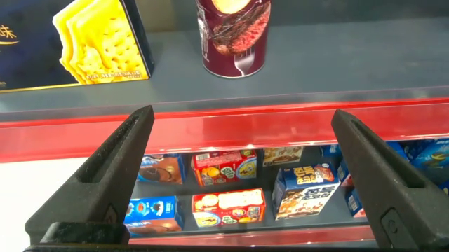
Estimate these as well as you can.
i need the depth for the red box at (236,206)
1. 45.4 cm
2. 82.3 cm
3. 149.3 cm
4. 271.0 cm
1
What's the end-to-end length of the red box at (236,206)?
1. 14.6 cm
2. 25.1 cm
1
